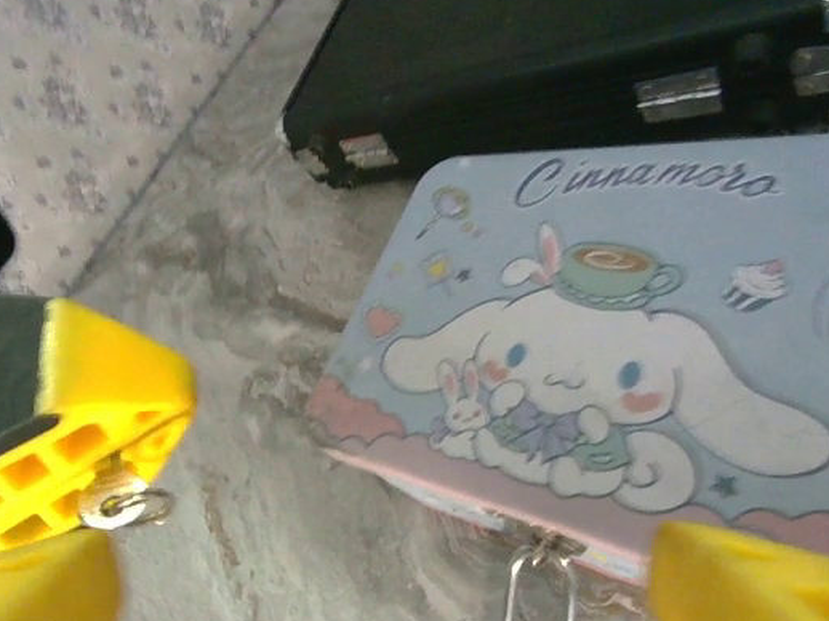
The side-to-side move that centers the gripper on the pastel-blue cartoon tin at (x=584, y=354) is 5.9 cm right.
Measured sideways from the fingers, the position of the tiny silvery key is 6.5 cm left.
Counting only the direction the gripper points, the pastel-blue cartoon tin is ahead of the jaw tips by 8.9 cm.
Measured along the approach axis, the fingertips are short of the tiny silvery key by 5.5 cm.
